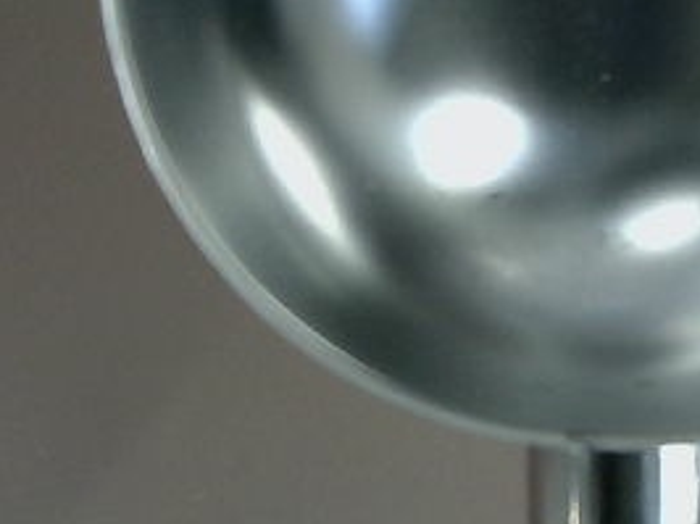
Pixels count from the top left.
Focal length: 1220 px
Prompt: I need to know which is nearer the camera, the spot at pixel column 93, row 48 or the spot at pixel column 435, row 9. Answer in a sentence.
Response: That would be the spot at pixel column 435, row 9.

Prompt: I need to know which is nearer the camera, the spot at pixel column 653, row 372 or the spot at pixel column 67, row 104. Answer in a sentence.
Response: That would be the spot at pixel column 653, row 372.

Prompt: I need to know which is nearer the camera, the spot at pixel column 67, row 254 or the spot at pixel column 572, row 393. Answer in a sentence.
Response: That would be the spot at pixel column 572, row 393.

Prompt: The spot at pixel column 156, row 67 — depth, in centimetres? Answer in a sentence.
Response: That's 13.3 cm.

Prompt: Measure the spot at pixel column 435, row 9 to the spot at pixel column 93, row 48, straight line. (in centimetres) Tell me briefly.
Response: 19.7 cm or so.

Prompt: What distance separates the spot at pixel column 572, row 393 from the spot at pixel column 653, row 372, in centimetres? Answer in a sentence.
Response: It's about 0.9 cm.

